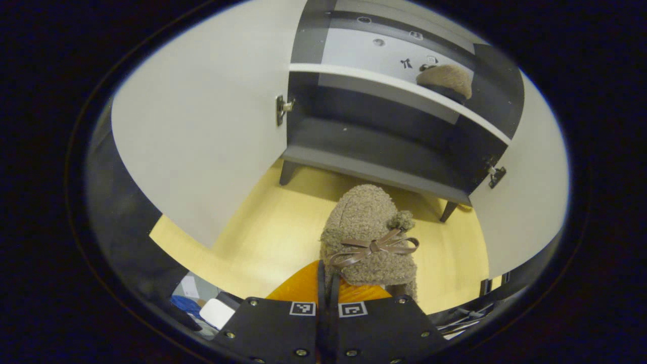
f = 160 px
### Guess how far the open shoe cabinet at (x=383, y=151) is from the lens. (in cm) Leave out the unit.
28.6

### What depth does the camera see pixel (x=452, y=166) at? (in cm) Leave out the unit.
28.7

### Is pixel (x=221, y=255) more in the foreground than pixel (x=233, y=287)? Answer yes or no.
No.

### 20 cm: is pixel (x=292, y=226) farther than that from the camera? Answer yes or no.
Yes.

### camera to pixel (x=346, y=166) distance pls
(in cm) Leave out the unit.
23.6

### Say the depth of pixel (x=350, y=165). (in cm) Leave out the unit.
24.0

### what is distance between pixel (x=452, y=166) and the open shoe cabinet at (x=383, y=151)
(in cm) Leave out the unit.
18.6

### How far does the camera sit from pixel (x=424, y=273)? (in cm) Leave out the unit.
20.7

